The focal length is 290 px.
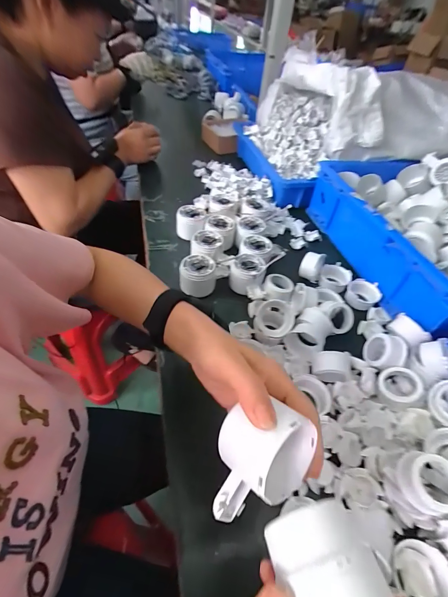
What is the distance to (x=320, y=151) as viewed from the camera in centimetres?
70.0

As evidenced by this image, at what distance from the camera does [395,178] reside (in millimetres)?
676

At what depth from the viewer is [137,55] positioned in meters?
1.062

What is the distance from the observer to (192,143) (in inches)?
46.73

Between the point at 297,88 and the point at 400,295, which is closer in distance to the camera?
the point at 400,295

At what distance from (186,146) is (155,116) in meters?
0.177

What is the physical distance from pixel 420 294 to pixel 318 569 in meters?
0.422

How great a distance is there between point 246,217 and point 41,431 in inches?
19.02

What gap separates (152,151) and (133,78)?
24.05 inches

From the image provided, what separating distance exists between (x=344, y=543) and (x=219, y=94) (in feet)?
4.515

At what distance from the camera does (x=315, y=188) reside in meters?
0.651

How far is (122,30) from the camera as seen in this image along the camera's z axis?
3.838ft

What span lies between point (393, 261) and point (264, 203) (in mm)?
280

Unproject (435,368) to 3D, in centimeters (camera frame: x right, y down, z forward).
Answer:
(27.0, 8.9, 37.3)

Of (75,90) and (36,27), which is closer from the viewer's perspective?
(36,27)

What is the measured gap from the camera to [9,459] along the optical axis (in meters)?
0.202

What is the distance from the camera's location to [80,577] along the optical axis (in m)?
0.400

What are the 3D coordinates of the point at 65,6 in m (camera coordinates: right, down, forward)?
(-0.278, -0.511, 0.512)

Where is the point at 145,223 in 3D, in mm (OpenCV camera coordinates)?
(-162, -155, 606)

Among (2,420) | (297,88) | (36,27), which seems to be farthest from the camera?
(297,88)

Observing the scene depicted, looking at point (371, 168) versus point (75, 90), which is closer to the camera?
point (371, 168)

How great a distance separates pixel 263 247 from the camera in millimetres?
533

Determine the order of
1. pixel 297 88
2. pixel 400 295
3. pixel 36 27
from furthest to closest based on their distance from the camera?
pixel 297 88 → pixel 36 27 → pixel 400 295
